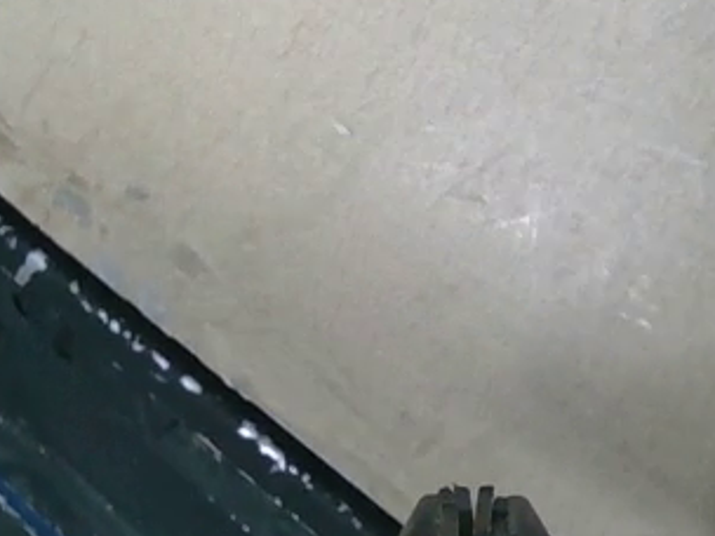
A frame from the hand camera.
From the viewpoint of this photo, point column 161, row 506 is 23.7 centimeters away.
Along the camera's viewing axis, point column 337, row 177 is 19.7 centimeters out.
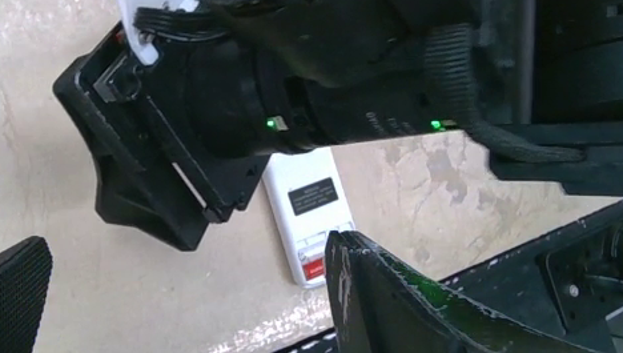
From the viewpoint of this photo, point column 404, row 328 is 10.2 centimeters away.
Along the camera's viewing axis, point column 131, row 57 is 21.1 centimeters out.
